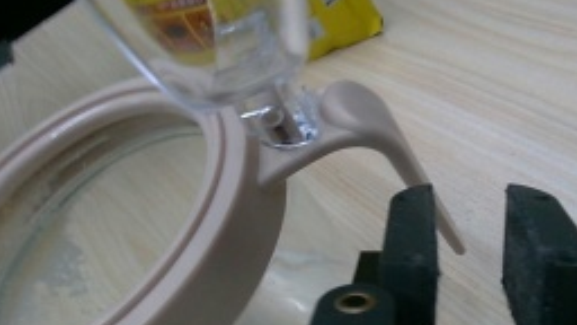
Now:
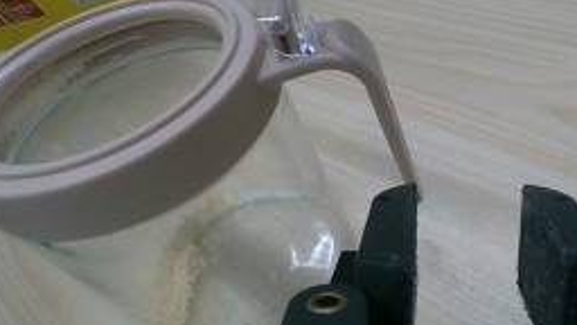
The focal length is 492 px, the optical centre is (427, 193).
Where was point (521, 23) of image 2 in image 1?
out of view
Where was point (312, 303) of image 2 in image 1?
on the gripper
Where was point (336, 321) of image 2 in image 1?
on the gripper
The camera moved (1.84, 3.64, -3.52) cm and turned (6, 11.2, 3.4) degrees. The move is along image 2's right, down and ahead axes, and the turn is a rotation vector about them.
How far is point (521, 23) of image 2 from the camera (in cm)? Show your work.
Same point in image 1: out of view, so can't triangulate
Depth ~ 27.0 cm
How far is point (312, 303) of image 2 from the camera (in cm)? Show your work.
Same point in image 1: it moves with the camera, so can't triangulate
Depth ~ 7.2 cm
